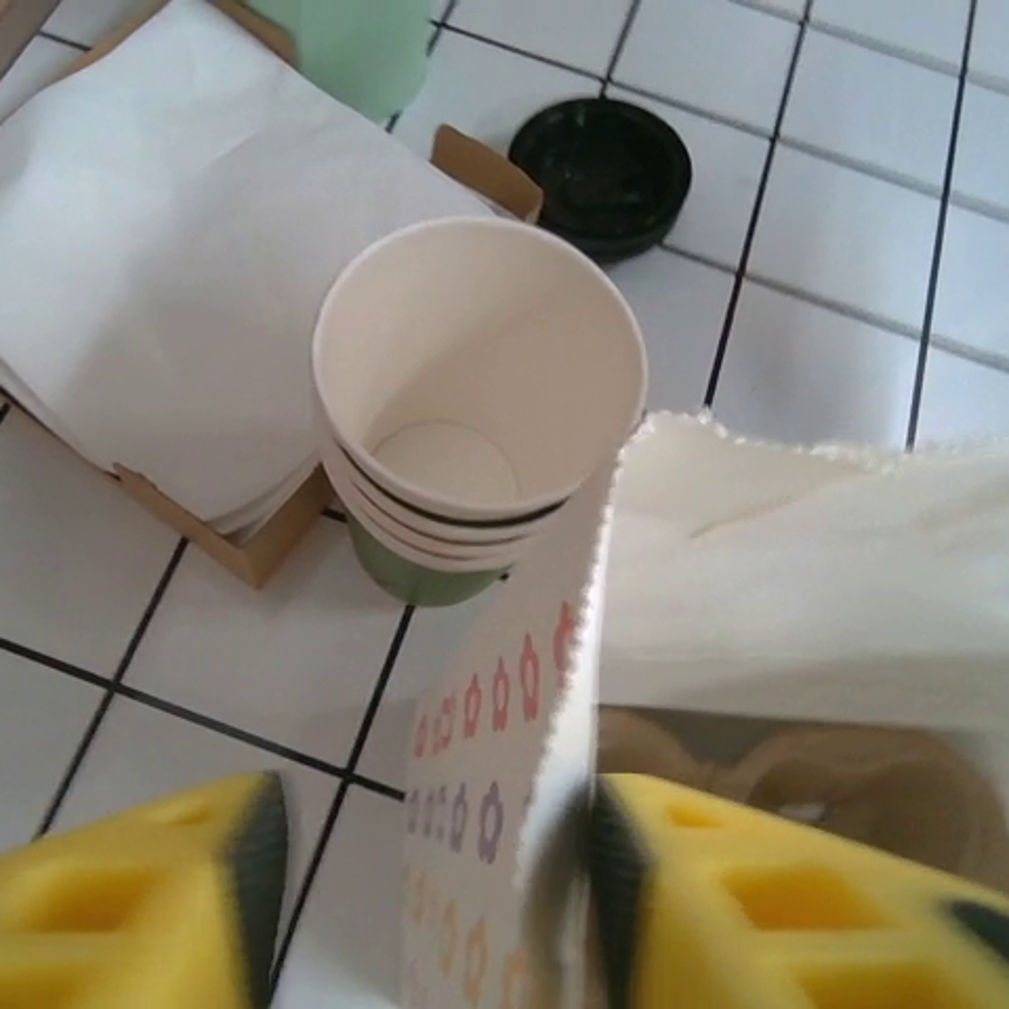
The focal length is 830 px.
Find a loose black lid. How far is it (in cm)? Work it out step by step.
Position in the image: (600, 169)
Edges: (525, 122), (676, 221)
Span in the image = sqrt((676 - 525)^2 + (221 - 122)^2) = 181 px
Actual span ≈ 9.0 cm
Distance from the camera = focal length * actual span / span in the image = 830 * 9.0 / 181 = 41.3 cm
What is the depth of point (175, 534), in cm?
35.4
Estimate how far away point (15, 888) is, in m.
0.067
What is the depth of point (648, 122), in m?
0.414
